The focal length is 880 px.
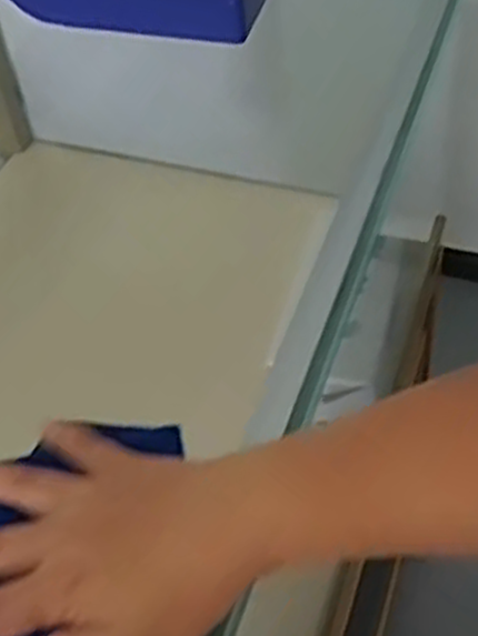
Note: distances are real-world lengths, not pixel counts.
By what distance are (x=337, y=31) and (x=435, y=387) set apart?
0.511 meters

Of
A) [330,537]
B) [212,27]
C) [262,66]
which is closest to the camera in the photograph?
[330,537]

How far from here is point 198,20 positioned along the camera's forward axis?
66.4 cm

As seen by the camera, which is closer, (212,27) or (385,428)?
(385,428)

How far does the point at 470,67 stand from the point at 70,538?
1.400 metres

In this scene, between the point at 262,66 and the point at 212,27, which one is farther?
the point at 262,66

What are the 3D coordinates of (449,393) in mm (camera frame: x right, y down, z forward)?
(86, 31, 357)

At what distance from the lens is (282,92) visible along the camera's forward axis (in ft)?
2.880

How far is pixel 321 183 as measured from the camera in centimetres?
92.3

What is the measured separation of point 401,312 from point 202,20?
0.328 m

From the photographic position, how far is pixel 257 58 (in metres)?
0.865

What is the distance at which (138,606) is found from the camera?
13.99 inches

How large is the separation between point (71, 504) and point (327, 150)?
56.7cm

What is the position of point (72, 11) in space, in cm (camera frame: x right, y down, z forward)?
(-13.2, -24.4, 69.0)

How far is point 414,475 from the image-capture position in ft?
1.139

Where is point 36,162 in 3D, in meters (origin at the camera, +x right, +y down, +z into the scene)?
(-0.243, -0.188, 1.067)

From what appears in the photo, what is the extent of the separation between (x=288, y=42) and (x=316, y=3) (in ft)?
0.198

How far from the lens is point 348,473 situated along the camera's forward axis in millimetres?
347

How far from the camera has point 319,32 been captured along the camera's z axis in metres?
0.796

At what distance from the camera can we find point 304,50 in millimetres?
824

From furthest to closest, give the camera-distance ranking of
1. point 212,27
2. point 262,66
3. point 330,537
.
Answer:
1. point 262,66
2. point 212,27
3. point 330,537

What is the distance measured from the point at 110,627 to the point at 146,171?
74.3cm

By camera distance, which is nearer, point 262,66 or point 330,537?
point 330,537
